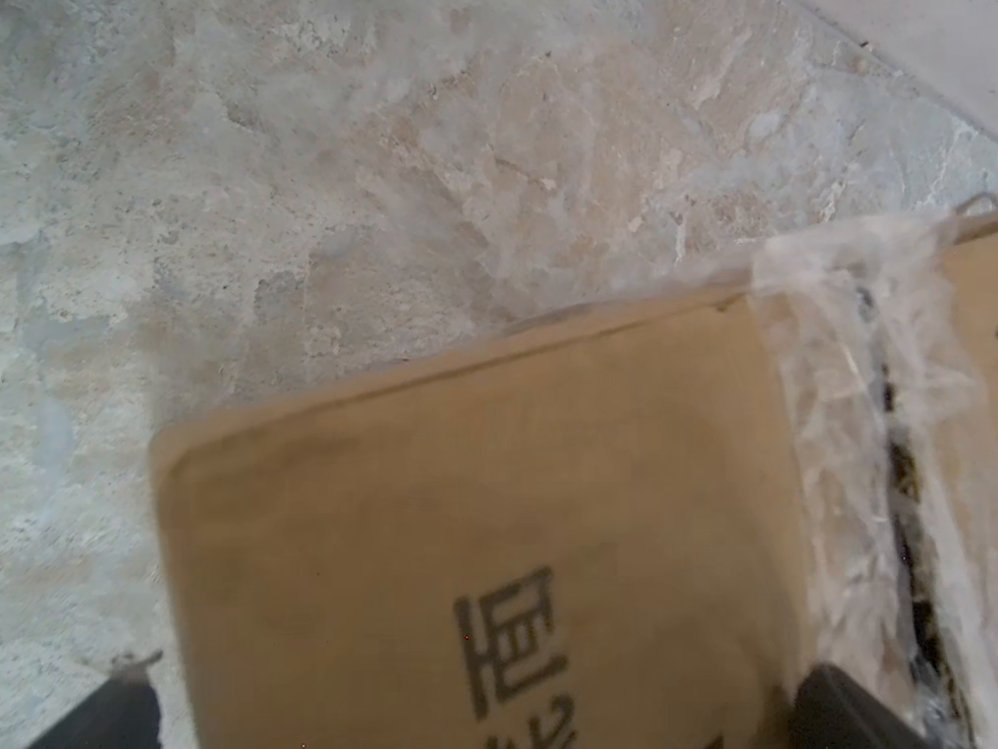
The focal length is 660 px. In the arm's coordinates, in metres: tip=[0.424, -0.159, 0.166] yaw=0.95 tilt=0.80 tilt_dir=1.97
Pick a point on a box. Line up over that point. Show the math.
Box: pixel (521, 565)
Where the gripper would land: (468, 704)
Error right in the picture ≈ -0.007 m, after correcting for the viewing angle (in raw pixels, the point is right of the landing spot)
Error up in the picture ≈ 0.022 m
Picture right, in the arm's axes = (cos(yaw), sin(yaw)) = (cos(0.95), sin(0.95)) = (0.582, 0.813)
Picture up, in the arm's axes = (-sin(yaw), cos(yaw)) = (-0.813, 0.582)
Move = error right * picture right + error up * picture up = -0.007 * (0.582, 0.813) + 0.022 * (-0.813, 0.582) = (-0.022, 0.007) m
New position = tip + move = (0.424, -0.159) + (-0.022, 0.007) = (0.402, -0.152) m
Distance to move = sqrt((-0.022)^2 + 0.007^2) = 0.023 m
Already lined up (within 0.02 m)? 0.023 >= 0.02, so no
